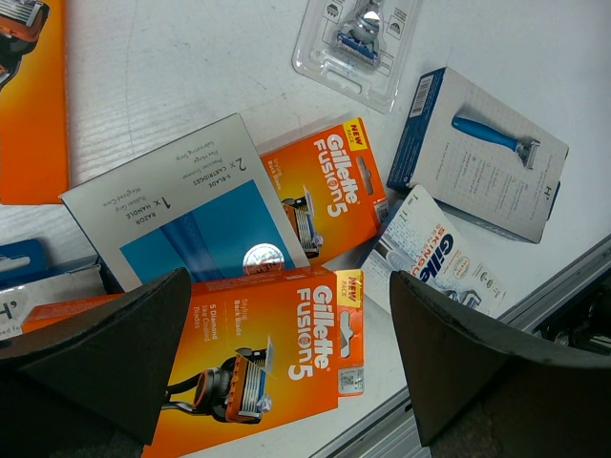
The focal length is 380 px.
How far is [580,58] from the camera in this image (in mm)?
440

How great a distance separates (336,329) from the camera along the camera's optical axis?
0.256 metres

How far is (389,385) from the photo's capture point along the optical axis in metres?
0.387

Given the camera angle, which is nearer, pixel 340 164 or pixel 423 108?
pixel 340 164

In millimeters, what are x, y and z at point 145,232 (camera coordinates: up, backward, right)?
(1, -220, -93)

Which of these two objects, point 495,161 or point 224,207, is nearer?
point 224,207

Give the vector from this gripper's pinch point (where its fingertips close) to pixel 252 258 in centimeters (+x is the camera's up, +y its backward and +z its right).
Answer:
(0.1, -9.8, -2.8)

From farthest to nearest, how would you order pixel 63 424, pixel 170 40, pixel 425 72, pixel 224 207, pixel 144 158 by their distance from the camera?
1. pixel 425 72
2. pixel 170 40
3. pixel 224 207
4. pixel 144 158
5. pixel 63 424

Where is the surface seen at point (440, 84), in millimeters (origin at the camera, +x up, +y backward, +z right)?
(129, -323, 119)

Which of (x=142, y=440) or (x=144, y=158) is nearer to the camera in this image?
(x=142, y=440)

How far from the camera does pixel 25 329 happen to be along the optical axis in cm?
18.2

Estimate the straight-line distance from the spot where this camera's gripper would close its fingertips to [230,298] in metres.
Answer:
0.084

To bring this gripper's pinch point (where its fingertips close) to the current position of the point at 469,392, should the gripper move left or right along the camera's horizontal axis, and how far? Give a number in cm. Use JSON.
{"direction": "right", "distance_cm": 4.0}

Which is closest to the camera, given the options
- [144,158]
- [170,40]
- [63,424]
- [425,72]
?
[63,424]

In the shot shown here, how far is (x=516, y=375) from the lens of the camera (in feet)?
0.202

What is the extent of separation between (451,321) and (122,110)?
10.12 inches

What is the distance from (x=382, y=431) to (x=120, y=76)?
1.323 ft

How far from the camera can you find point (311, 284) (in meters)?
0.241

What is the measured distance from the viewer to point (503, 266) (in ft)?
1.420

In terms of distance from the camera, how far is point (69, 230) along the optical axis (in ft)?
0.839

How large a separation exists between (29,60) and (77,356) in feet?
0.724

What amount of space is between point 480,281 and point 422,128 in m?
0.178

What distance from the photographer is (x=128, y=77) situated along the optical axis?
0.258 meters

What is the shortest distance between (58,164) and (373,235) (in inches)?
9.29

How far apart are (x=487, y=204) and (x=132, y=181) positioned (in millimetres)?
313

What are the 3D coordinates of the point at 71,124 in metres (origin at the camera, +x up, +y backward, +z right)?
(0.073, -0.249, -0.156)

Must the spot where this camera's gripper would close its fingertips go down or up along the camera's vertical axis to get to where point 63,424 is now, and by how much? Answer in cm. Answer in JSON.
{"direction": "down", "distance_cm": 2.0}
